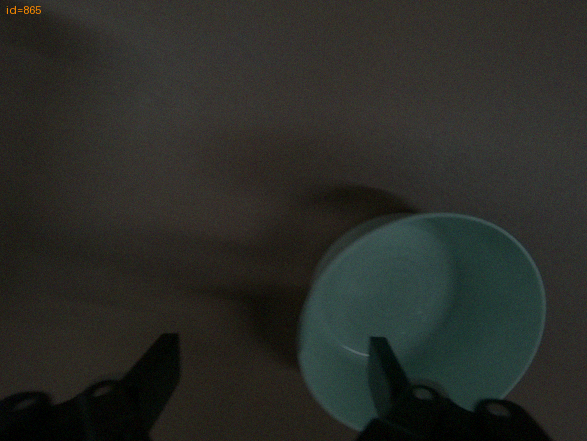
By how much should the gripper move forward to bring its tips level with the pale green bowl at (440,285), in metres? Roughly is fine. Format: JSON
{"result_m": 0.05}
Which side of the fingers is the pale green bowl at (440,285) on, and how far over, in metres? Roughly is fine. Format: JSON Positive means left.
{"left_m": -0.10}
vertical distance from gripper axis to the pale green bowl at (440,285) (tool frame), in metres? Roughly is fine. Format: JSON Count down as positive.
{"down_m": -0.02}
